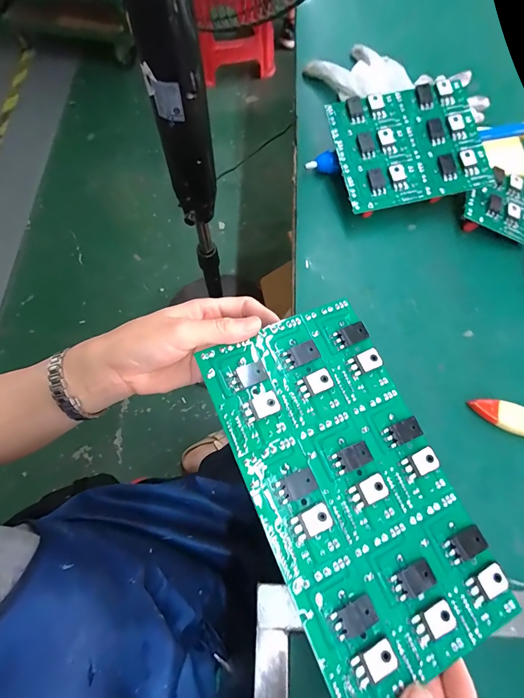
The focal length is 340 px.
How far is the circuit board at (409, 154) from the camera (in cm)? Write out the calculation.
Edges: (338, 162), (477, 128)
Actual span ≈ 15.8 cm
Span in pixels = √((477 − 338)² + (162 − 128)²) = 143 px
Depth = focal length × actual span / span in pixels = 340 × 15.8 / 143 = 37.6 cm
